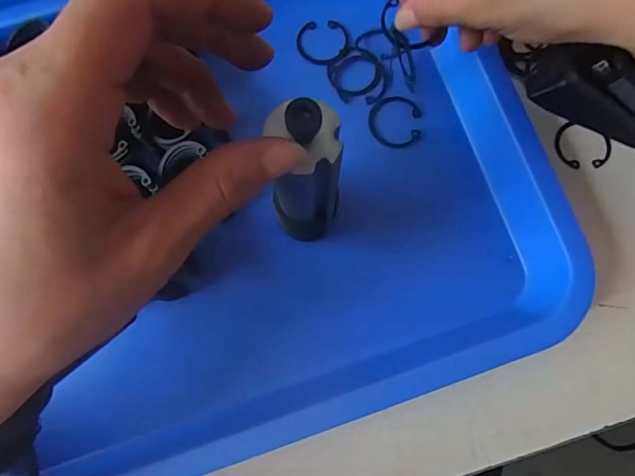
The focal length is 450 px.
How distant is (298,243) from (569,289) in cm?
16.1

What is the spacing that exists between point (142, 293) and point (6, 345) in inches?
1.40

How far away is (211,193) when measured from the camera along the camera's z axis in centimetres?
13.4

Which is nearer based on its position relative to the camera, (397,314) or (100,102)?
(100,102)

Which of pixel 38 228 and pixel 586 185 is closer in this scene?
pixel 38 228

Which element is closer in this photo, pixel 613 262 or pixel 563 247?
pixel 563 247

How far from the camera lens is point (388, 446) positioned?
0.264m

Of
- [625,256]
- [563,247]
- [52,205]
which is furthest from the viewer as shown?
[625,256]

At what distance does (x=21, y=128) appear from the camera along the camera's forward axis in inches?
3.95

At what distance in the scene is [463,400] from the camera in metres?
0.271

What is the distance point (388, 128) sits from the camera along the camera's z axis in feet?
0.980

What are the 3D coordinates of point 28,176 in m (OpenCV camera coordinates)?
(-0.067, -0.014, 0.103)

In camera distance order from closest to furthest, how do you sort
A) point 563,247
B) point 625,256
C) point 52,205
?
point 52,205, point 563,247, point 625,256

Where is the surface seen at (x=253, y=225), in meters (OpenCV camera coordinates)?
(-0.041, -0.008, 0.289)

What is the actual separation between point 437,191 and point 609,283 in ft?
0.400

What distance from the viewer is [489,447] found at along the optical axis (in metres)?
0.264

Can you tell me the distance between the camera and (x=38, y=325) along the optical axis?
116 mm

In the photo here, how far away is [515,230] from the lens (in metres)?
0.281

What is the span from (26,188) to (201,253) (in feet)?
0.589

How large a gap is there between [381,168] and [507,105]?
84 mm

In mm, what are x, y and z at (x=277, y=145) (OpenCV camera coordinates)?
(-13, -30, 143)

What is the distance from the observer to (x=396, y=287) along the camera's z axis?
0.290m

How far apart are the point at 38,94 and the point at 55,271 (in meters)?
0.042
